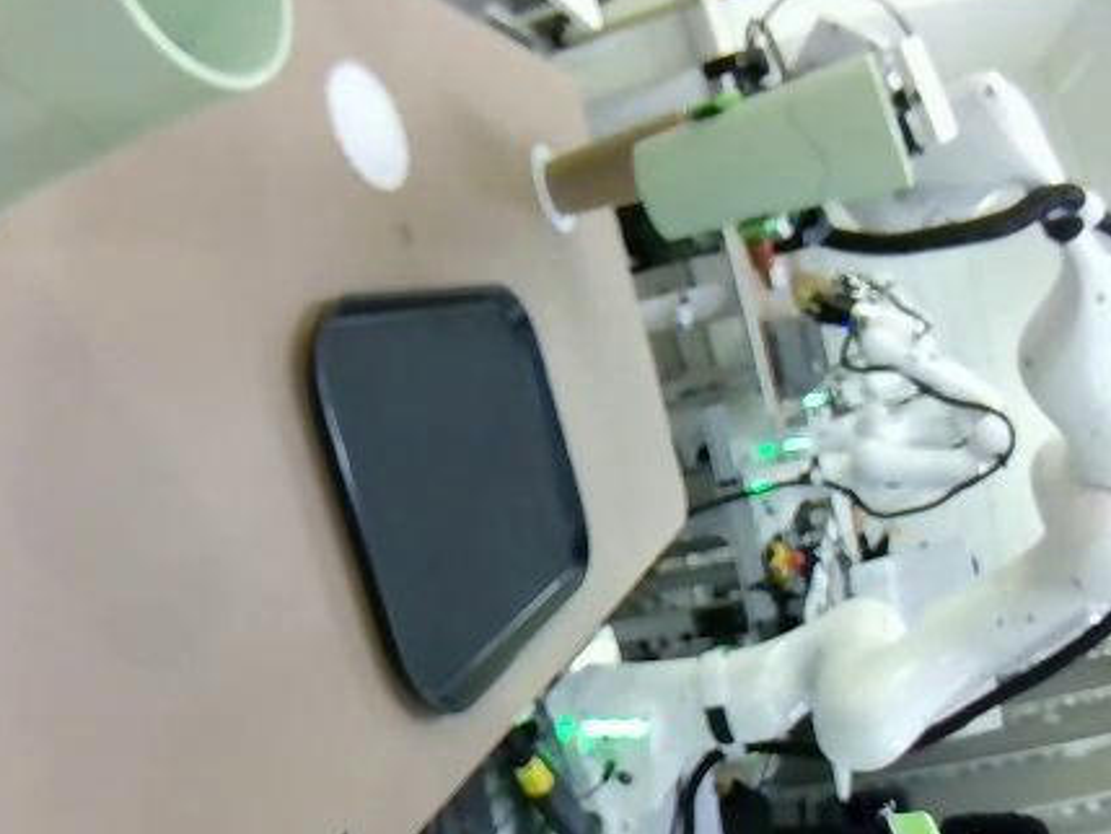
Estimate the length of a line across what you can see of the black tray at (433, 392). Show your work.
Real size ~ 26.1 cm
Edges: (405, 296), (507, 663)
Apparent size = sqrt((507 - 405)**2 + (663 - 296)**2) = 381 px
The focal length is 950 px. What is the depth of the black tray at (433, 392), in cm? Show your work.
Depth = focal length * real size / apparent size = 950 * 26.1 / 381 = 65.1 cm
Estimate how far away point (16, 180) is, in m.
0.259
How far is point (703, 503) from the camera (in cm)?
255.5
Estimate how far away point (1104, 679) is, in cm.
446.8
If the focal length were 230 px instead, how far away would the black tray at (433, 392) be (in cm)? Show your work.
Depth = focal length * real size / apparent size = 230 * 26.1 / 381 = 15.8 cm
